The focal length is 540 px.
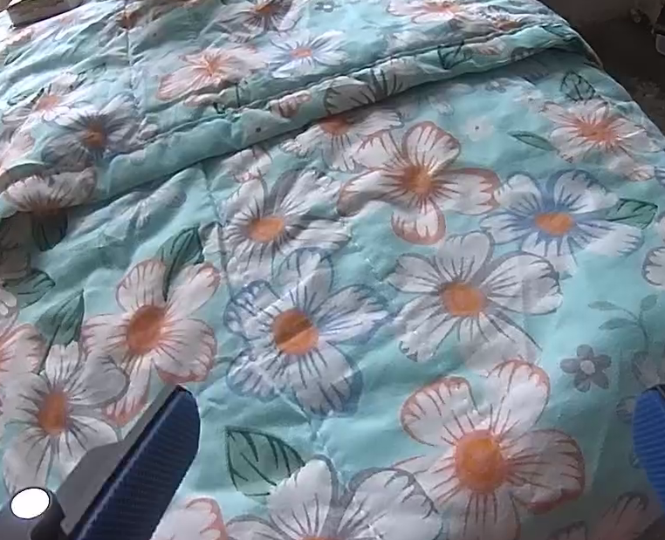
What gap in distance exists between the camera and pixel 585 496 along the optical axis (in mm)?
156

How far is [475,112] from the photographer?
0.902ft

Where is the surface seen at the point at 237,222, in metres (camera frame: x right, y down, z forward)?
(-0.045, -0.022, 0.249)

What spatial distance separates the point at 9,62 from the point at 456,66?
0.365 metres

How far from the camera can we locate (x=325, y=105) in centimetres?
28.3

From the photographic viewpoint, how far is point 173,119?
0.941 feet

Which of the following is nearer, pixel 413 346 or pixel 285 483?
pixel 285 483

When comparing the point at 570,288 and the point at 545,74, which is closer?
the point at 570,288

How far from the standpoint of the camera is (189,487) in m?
0.173

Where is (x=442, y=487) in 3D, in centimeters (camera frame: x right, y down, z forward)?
(3.4, 7.1, 16.1)

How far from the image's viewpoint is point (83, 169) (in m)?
0.272

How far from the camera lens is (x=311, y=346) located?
0.668 feet

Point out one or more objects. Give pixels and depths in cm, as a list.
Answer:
- floral bed (323,227): 24.0 cm

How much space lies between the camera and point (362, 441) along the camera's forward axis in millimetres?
178

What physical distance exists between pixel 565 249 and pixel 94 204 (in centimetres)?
23.6

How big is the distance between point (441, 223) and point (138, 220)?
146 mm

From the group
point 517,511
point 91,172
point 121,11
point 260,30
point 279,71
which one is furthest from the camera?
point 121,11

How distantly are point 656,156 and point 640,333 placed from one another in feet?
0.403
